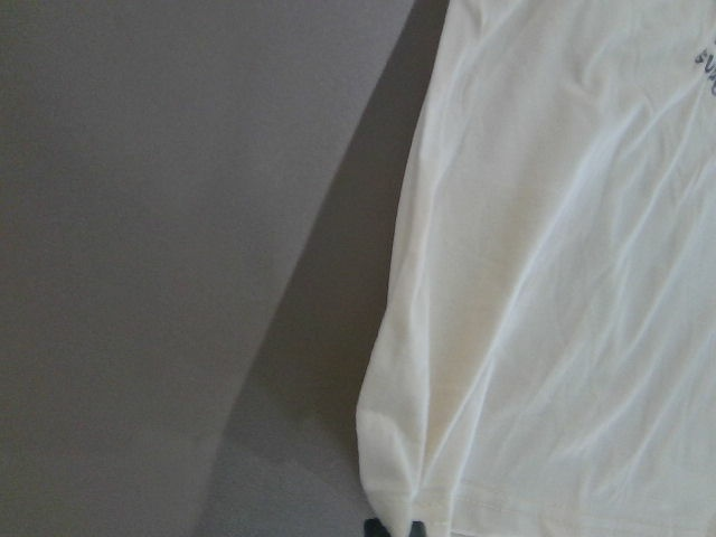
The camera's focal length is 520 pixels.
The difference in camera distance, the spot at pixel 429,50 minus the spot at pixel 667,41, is -5.1 centimetres.
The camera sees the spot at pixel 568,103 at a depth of 21.3 centimetres.
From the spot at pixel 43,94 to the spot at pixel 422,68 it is 11.9 centimetres.
